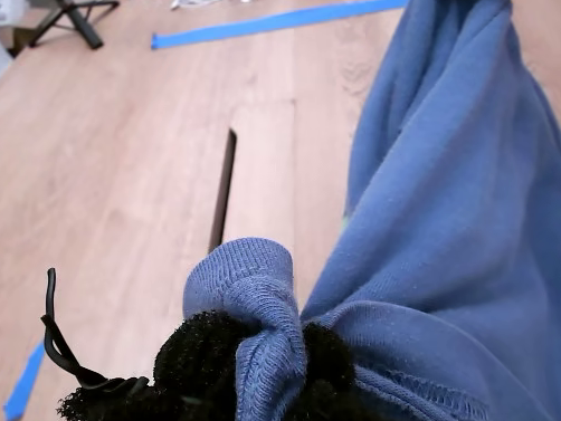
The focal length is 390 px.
Query: Find the depth of pixel [193, 208].
(A) 11.8 cm
(B) 22.5 cm
(C) 6.2 cm
(D) 42.8 cm
Result: (D) 42.8 cm
Query: Where along the depth axis is pixel [16, 190], counting from the camera?
(A) 52.0 cm
(B) 31.8 cm
Result: (A) 52.0 cm
Query: Distance between pixel [60, 6] and pixel [1, 27] please
(A) 757.4 cm
(B) 427.2 cm
(C) 240.9 cm
Result: (C) 240.9 cm
Query: Does the camera see pixel [174, 104] at a greater distance than pixel [60, 6]?
(A) No
(B) Yes
Result: (A) No
Query: What's the depth of pixel [324, 50] in this frame?
(A) 83.3 cm
(B) 56.7 cm
Result: (B) 56.7 cm
Query: What's the z-distance of pixel [1, 27] from the camera?
(A) 252.5 cm
(B) 162.3 cm
Result: (A) 252.5 cm
Query: Pixel [217, 135] is how far from the camera?
(A) 138.6 cm
(B) 50.1 cm
(C) 83.3 cm
Result: (B) 50.1 cm
